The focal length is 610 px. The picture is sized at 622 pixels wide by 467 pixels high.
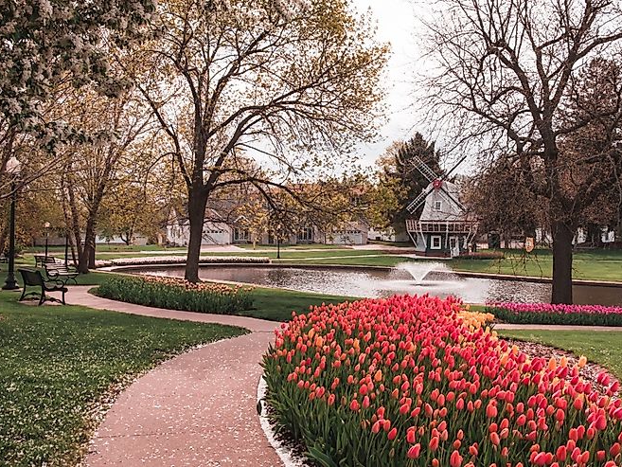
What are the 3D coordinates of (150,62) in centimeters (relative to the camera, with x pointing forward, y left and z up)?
(1700, 447, 473)

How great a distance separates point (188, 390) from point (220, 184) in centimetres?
1215

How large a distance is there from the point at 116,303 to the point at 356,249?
46561 millimetres

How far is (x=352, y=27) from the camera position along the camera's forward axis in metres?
17.7

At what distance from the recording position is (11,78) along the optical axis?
19.7 ft

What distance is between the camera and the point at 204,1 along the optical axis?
26.3ft

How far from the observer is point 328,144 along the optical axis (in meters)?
17.7

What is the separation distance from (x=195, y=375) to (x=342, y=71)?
38.5 ft

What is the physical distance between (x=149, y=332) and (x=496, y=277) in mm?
25669

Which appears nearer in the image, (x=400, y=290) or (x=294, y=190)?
(x=294, y=190)

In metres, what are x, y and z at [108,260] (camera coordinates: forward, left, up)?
(39.10, 12.93, -1.69)

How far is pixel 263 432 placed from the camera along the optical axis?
5.50m

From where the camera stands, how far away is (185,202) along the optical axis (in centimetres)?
2117

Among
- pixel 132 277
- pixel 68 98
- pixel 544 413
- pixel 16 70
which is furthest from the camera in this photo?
pixel 132 277

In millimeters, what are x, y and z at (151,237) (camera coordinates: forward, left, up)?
(31854, 8323, -197)

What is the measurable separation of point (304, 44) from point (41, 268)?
60.4 ft

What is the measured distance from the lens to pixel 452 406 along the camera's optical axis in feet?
14.0

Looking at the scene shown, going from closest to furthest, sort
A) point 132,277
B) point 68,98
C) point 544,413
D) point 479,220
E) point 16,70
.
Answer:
point 544,413, point 16,70, point 68,98, point 479,220, point 132,277

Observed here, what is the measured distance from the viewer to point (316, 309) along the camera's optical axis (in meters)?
7.89

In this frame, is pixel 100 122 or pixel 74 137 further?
pixel 100 122

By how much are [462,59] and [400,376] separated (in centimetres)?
1444

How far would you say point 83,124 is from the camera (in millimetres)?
15244

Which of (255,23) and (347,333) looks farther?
(255,23)
